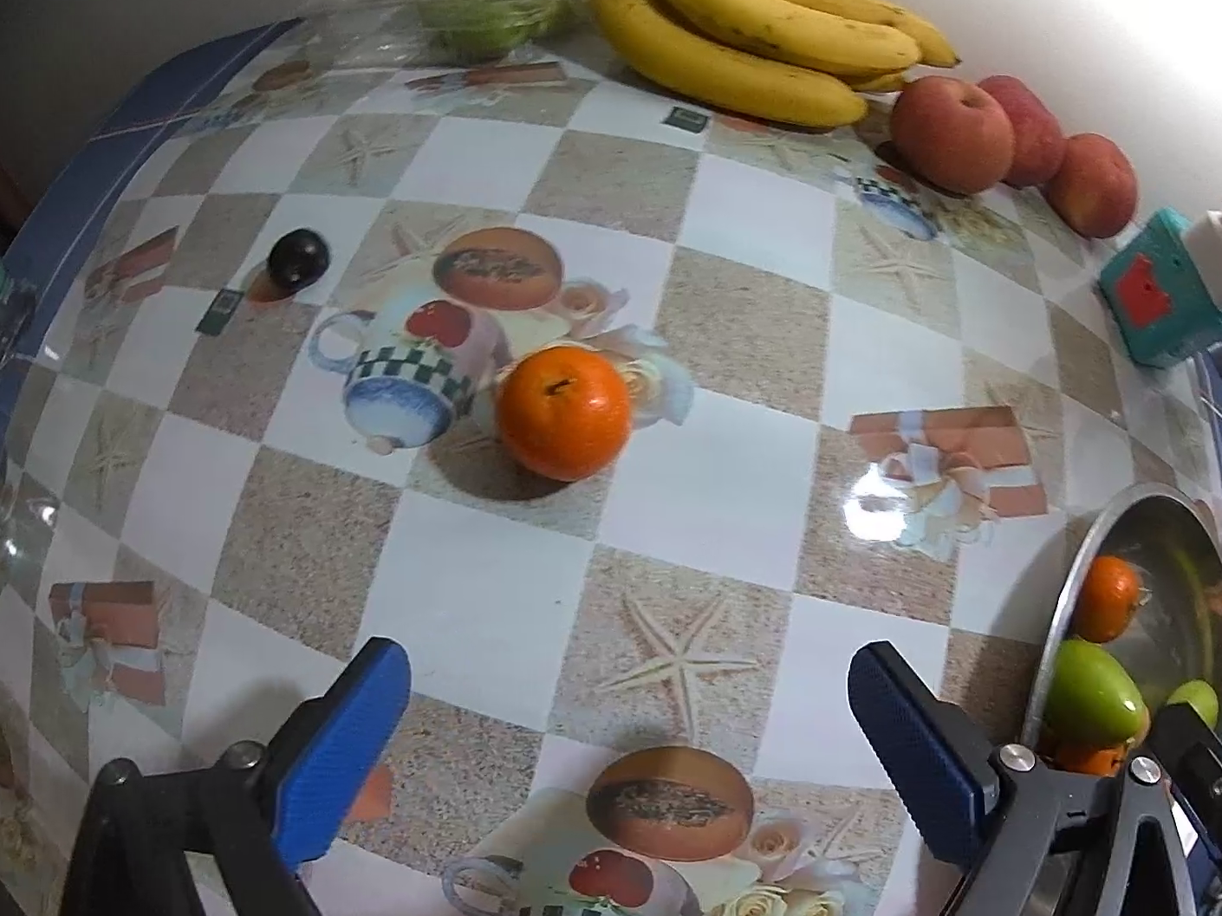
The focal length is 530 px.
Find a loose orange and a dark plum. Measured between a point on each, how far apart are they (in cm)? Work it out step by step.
Loose orange: pixel (563, 414), depth ~ 14.2 cm
Dark plum: pixel (298, 257), depth ~ 17.1 cm
Offset across the image ~ 13.6 cm
Depth offset = 17.1 - 14.2 = 2.9 cm
Total distance = sqrt(offset across the image**2 + depth offset**2) = sqrt(13.6**2 + 2.9**2) = 13.9 cm
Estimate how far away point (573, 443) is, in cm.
14.5
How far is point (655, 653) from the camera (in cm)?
15.8
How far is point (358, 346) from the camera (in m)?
0.18
